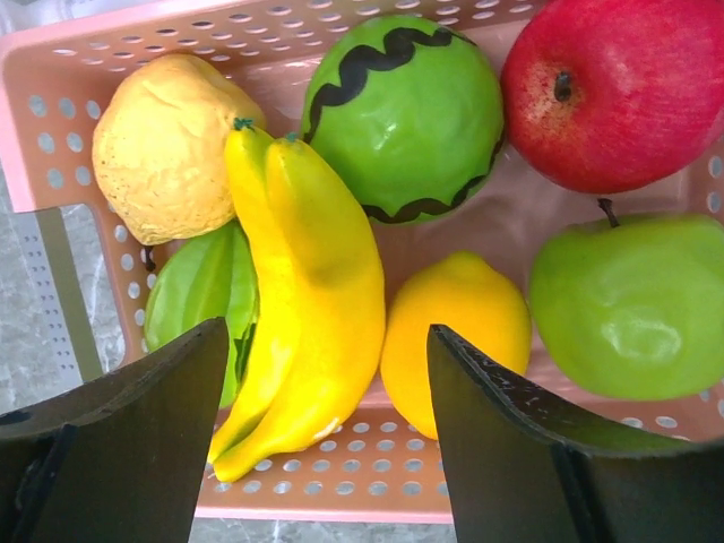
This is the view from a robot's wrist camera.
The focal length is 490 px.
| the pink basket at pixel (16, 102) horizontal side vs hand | left |
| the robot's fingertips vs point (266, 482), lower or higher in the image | higher |
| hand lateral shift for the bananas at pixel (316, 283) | left by 0.006 metres |
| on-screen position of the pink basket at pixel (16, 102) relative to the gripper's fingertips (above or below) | above |
